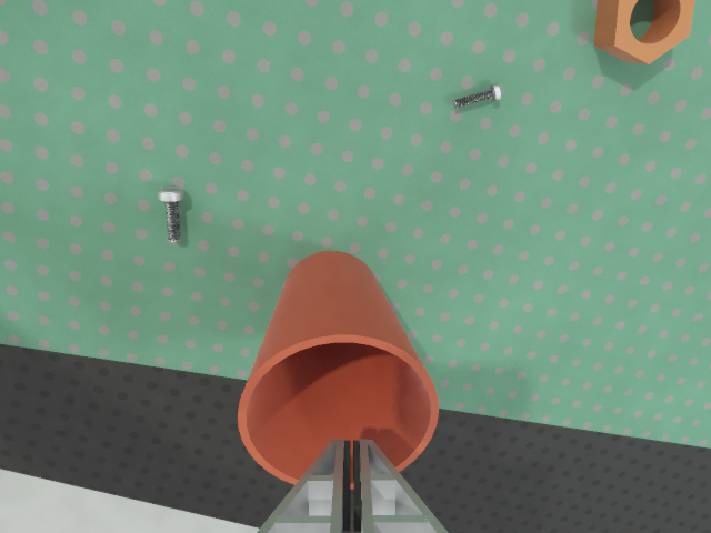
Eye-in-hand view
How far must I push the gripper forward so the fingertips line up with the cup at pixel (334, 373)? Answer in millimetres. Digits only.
84
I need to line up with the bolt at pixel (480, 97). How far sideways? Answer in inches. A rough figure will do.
right 2
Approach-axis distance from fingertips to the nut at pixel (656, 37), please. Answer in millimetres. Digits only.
79
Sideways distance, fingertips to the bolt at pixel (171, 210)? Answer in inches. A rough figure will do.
left 3
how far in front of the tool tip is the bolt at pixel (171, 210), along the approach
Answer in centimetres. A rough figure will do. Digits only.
9
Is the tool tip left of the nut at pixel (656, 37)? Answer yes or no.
yes
